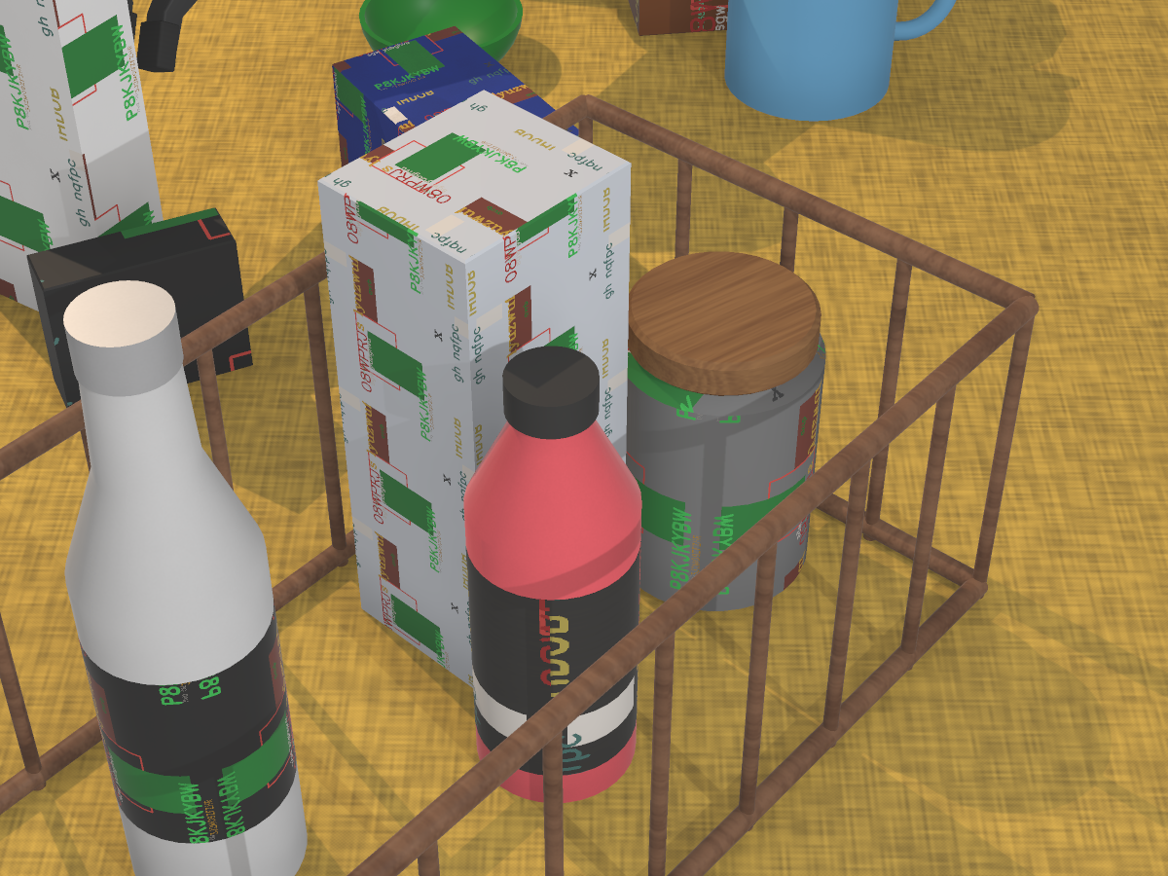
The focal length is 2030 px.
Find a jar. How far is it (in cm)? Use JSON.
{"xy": [720, 413], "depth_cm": 71.4}
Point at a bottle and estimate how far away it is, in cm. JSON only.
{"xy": [553, 570], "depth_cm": 64.0}
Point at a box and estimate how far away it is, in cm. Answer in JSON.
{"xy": [443, 321], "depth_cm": 64.7}
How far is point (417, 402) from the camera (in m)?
0.682
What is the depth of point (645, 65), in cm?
109.9
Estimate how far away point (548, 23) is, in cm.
113.4
